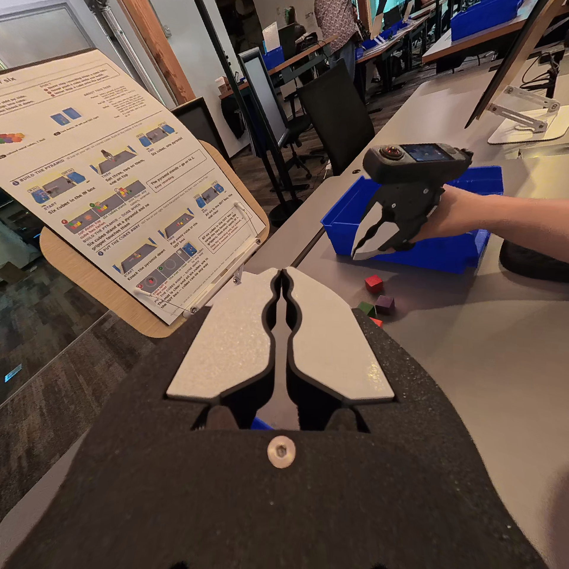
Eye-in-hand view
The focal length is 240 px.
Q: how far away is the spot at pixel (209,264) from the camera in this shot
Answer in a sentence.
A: Along the camera's viewing axis, the spot at pixel (209,264) is 44.8cm out.
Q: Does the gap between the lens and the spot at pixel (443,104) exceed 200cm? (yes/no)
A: No
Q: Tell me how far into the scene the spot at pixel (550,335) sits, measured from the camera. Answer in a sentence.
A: The estimated depth of the spot at pixel (550,335) from the camera is 32.2cm.
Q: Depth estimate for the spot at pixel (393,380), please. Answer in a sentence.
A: The spot at pixel (393,380) sits 6.9cm from the camera.
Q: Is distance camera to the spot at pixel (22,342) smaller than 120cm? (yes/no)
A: No
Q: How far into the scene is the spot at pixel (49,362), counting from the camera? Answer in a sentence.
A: The spot at pixel (49,362) lies at roughly 214.9cm from the camera.
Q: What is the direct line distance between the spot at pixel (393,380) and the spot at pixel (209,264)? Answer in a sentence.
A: A string stretched from the spot at pixel (393,380) to the spot at pixel (209,264) would measure 42.2cm.
